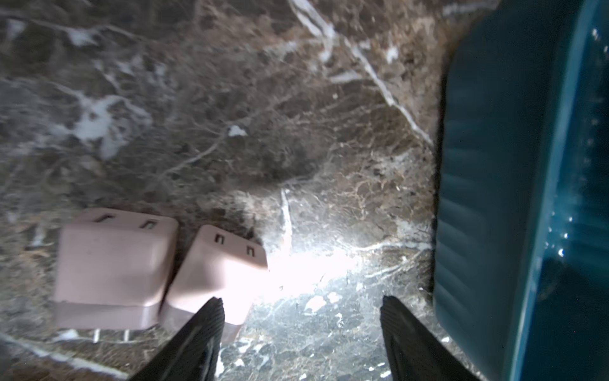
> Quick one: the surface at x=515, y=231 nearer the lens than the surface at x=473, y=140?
yes
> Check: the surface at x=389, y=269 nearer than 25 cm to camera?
yes
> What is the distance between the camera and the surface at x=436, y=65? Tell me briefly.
Somewhere near 13.4 cm.
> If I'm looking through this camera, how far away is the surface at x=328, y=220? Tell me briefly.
Depth: 14.0 cm.
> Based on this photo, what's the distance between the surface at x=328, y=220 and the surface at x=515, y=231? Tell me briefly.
About 9.1 cm, straight-line.
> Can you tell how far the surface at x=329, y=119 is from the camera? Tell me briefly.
Roughly 12.6 cm from the viewpoint.
